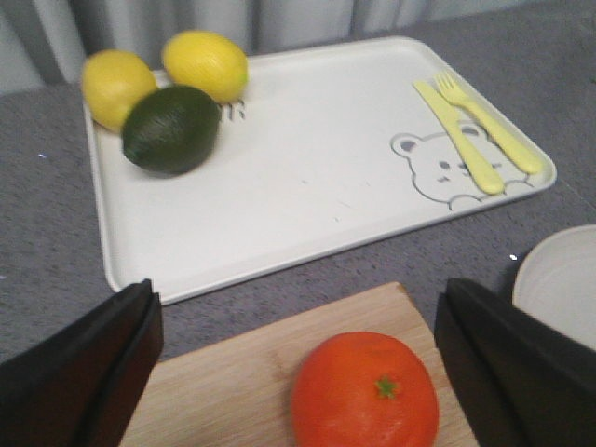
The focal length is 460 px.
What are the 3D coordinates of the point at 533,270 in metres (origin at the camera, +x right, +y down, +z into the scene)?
(0.166, 0.048, 0.327)

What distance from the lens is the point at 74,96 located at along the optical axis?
1.462 feet

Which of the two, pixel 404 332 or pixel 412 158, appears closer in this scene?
pixel 404 332

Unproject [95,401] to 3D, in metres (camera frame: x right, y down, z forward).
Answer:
(-0.035, 0.035, 0.080)

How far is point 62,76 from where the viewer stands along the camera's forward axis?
18.46 inches

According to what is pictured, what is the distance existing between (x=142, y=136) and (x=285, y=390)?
208 millimetres

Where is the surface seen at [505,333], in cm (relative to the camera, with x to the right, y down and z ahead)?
(3.7, 2.3, 8.2)

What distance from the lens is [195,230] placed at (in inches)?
13.64

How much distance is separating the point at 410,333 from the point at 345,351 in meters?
0.08

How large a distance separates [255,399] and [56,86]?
14.54 inches

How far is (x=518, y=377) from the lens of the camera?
79 mm

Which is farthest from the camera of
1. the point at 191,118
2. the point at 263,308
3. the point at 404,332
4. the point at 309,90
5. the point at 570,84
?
the point at 570,84

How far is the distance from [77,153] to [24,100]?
0.10 meters

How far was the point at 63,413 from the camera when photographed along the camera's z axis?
0.07 m

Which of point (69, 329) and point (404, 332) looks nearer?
point (69, 329)

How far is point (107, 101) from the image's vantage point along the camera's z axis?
377 millimetres

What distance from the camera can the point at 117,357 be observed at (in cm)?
8.8

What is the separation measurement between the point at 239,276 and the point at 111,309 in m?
0.22

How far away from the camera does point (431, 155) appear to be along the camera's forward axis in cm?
42.4

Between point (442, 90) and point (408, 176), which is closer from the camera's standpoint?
point (408, 176)

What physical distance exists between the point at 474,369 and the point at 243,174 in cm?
31.3

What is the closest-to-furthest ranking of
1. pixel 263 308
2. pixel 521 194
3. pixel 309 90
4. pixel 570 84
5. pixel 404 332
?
pixel 404 332 < pixel 263 308 < pixel 521 194 < pixel 309 90 < pixel 570 84

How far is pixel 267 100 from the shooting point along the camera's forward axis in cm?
46.3
